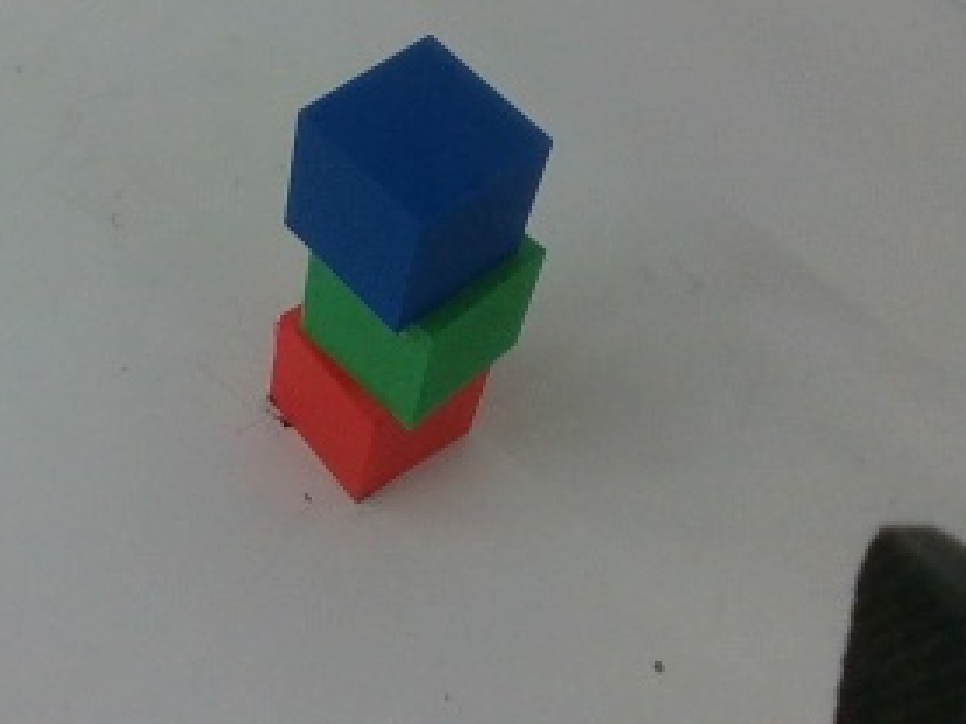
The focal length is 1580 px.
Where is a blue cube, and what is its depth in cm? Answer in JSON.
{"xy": [418, 169], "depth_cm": 42.2}
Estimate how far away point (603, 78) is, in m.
0.66
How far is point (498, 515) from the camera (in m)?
0.53
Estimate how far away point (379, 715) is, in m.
0.48
